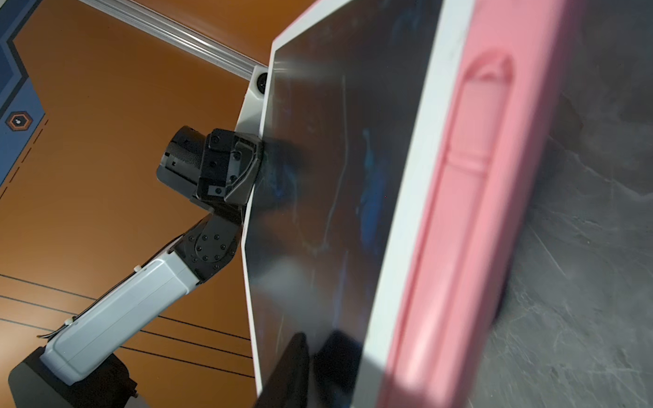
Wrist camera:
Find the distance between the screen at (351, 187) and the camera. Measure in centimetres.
8.6 centimeters.
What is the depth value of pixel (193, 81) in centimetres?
84.9 centimeters.
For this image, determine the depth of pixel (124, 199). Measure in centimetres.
79.2 centimeters.
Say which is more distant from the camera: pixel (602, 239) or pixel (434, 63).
Pixel (602, 239).
